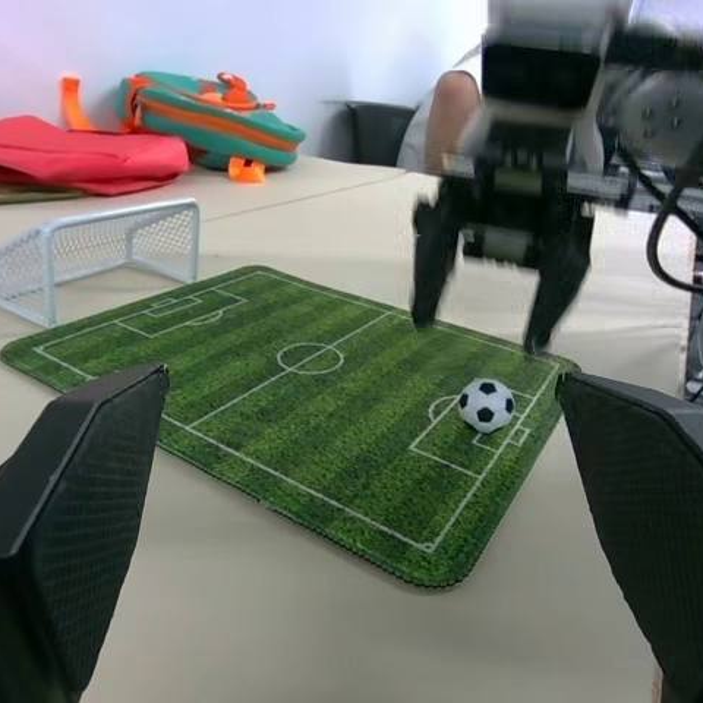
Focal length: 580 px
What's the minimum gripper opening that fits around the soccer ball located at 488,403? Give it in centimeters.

2.2 centimeters

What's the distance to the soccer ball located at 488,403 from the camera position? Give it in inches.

9.2 inches

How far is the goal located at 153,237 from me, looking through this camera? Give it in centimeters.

40.7 centimeters

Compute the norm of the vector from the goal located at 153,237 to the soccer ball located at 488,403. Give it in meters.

0.275 meters

